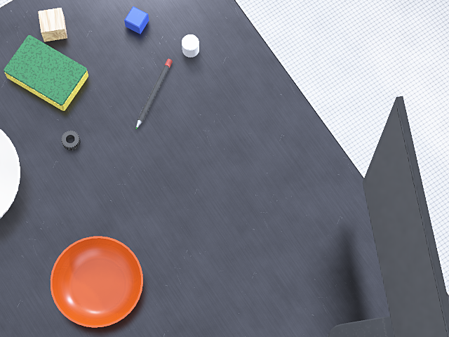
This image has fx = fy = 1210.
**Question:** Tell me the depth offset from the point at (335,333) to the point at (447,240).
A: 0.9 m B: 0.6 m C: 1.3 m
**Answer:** A

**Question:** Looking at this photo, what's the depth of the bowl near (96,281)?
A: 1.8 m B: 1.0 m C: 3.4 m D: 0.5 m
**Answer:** A

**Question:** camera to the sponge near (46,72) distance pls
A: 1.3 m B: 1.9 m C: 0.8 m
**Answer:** B

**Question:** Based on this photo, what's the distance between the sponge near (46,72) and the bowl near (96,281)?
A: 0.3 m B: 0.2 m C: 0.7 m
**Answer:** A

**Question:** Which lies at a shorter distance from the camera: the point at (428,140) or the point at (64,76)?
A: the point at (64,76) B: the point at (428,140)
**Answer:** A

